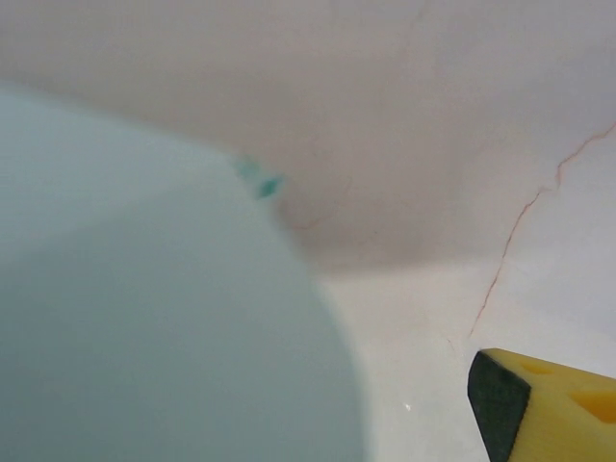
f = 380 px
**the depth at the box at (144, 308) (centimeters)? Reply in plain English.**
14.5cm or so.

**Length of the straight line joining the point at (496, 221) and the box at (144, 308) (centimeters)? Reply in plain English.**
Just about 15.1cm.

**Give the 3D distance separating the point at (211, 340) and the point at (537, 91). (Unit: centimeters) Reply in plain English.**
17.7cm or so.

